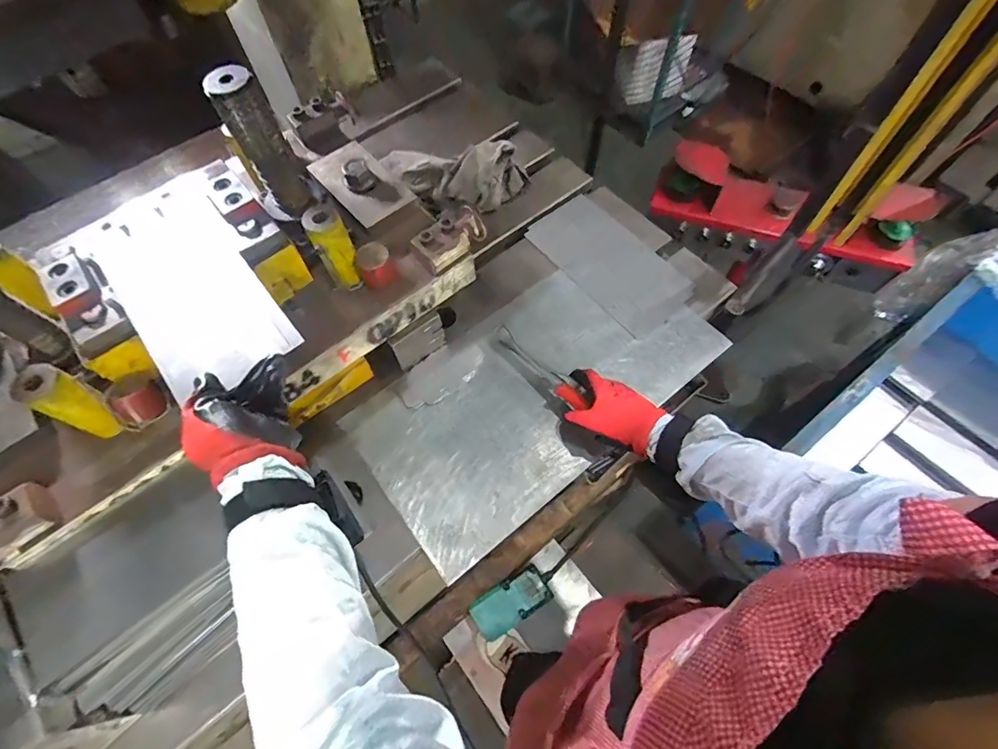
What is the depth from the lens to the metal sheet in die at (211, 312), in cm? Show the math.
Opposite edges: (137, 217), (236, 384)
Actual size across the line of sight ≈ 19.9 cm
Size in pixels = √((236 - 137)² + (384 - 217)²) = 194 px
Focal length ≈ 480 px
Distance = focal length × actual size / size in pixels = 480 × 19.9 / 194 = 49.2 cm
